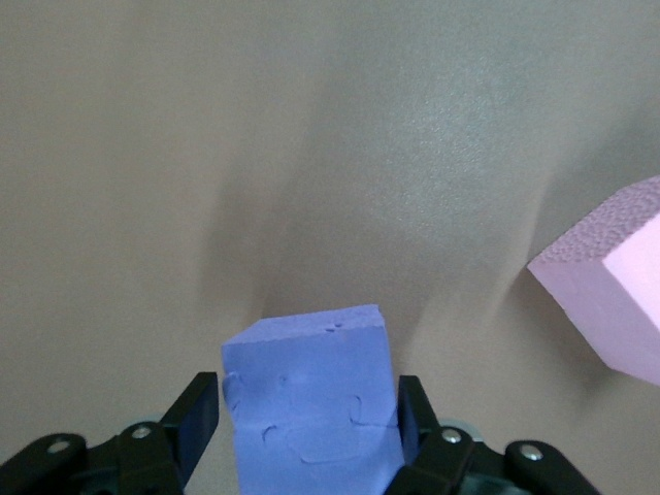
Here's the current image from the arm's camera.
Viewed from the camera, which direction does the pink block at (613, 298) move if it trades places with the purple block at (309, 398): right or left? Answer in JSON.
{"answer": "left"}
For a person facing the camera, which one is on their left, the purple block at (309, 398) or the pink block at (613, 298)? Answer in JSON.
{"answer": "the pink block"}
If the image were displayed upside down on a monitor, which of the pink block at (613, 298) or the purple block at (309, 398) would a viewer see further down the screen? Answer in JSON.
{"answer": "the pink block"}
